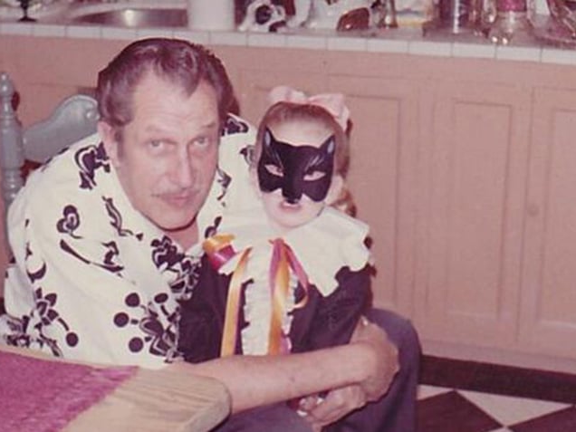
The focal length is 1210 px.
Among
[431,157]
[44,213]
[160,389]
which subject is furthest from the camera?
[431,157]

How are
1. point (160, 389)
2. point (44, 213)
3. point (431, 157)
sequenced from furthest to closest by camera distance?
point (431, 157) > point (44, 213) > point (160, 389)

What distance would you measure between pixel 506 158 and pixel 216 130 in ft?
4.51

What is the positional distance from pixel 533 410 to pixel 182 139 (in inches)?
62.2

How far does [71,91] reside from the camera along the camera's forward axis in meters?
3.22

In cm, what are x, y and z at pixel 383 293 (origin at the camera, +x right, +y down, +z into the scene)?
(25, 20, 315)

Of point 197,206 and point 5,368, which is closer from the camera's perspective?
point 5,368

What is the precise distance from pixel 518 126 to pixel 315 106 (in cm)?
118

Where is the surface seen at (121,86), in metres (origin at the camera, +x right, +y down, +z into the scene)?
(-0.23, -0.18, 1.65)

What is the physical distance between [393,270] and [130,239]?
1482 millimetres

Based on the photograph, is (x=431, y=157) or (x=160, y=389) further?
(x=431, y=157)

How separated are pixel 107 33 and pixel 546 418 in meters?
1.47

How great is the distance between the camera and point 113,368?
4.16ft

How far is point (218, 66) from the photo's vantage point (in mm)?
1712

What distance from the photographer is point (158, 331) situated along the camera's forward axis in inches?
63.3

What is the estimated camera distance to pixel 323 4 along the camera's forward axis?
10.1 ft

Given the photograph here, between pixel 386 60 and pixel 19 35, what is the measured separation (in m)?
1.00

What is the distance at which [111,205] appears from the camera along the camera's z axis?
66.9 inches

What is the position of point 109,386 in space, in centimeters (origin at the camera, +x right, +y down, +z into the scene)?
(-18, 17, 122)

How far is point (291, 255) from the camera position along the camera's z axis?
1791mm

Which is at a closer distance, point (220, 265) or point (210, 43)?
point (220, 265)

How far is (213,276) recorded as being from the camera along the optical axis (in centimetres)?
181

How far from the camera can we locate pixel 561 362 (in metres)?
3.10
